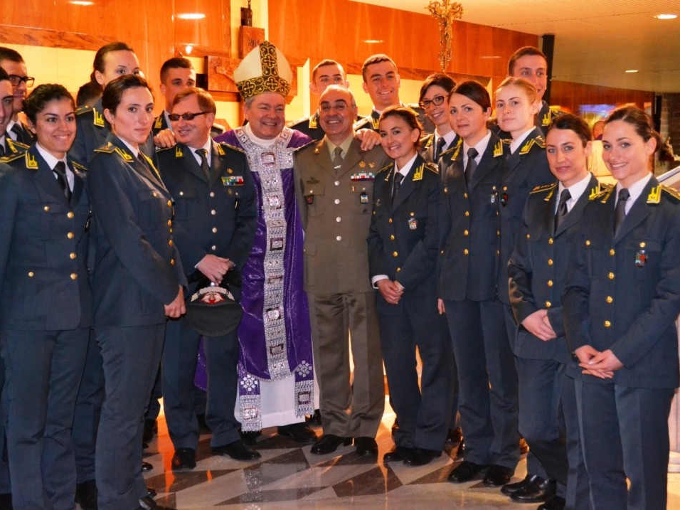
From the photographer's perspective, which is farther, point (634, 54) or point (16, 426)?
point (634, 54)

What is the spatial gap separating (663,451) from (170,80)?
3.47 metres

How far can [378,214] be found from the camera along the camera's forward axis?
404 cm

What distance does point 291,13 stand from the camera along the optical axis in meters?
9.31

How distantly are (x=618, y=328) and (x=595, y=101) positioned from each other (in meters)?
21.4

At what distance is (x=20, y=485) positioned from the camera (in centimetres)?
311

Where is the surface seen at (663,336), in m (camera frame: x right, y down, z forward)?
(1.12, 0.28, 2.79)

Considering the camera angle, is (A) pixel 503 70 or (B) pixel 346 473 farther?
(A) pixel 503 70

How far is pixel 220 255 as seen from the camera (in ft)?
13.6

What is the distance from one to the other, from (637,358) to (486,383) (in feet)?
3.86

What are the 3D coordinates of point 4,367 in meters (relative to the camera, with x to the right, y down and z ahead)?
(-1.39, 0.46, 3.33)

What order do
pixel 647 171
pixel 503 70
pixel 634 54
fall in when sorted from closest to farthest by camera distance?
pixel 647 171 → pixel 503 70 → pixel 634 54

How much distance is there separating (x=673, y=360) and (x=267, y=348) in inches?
90.6

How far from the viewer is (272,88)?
435cm

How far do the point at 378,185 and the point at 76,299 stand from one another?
63.8 inches

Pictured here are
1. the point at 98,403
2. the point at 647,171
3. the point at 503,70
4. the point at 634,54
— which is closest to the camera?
the point at 647,171

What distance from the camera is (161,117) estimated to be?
4676mm

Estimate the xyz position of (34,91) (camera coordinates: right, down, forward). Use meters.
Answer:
(-1.22, -0.65, 3.23)

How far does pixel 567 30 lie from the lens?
12.9 metres

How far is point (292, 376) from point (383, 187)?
125cm

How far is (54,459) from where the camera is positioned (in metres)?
3.27

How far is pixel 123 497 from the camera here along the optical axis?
329 cm

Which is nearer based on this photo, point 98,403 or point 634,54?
point 98,403
